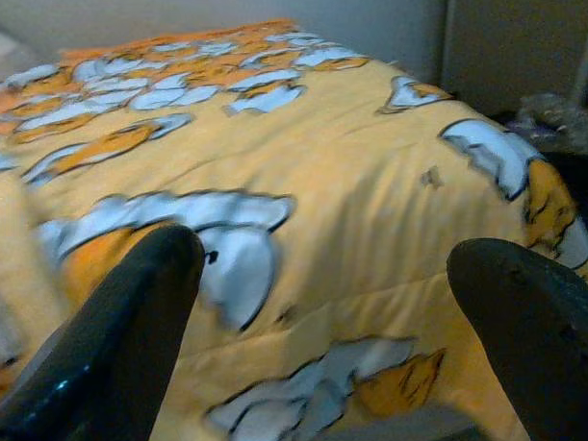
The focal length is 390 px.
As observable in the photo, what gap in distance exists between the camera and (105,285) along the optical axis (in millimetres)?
71

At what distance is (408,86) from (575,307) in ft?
1.938

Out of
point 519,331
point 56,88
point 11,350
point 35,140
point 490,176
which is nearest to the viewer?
point 519,331

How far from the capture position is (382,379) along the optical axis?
0.465 meters

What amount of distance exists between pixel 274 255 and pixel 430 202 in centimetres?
16.9

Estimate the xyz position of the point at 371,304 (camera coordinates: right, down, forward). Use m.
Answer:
(0.081, 0.086, 0.404)

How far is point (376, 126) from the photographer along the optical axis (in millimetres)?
484

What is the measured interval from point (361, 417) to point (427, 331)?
144 mm

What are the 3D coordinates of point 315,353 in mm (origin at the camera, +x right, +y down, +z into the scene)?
(22, 139, 409)

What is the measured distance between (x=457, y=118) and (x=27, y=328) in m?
0.501

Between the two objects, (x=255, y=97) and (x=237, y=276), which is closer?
(x=237, y=276)

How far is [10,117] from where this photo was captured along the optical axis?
759 mm

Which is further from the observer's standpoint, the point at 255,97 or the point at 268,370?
the point at 255,97

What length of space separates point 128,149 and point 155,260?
467 millimetres

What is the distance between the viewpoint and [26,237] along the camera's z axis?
14.30 inches

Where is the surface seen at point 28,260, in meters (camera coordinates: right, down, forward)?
(-0.237, 0.036, 0.351)

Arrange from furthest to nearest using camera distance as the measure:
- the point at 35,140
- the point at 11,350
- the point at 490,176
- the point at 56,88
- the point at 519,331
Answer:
the point at 56,88
the point at 35,140
the point at 490,176
the point at 11,350
the point at 519,331

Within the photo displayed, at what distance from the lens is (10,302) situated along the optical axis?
334mm

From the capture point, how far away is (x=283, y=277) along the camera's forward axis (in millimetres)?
372

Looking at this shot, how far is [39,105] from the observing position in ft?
2.715

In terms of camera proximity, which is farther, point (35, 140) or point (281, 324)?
point (35, 140)

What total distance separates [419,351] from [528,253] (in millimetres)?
407

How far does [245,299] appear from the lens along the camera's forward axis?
372mm
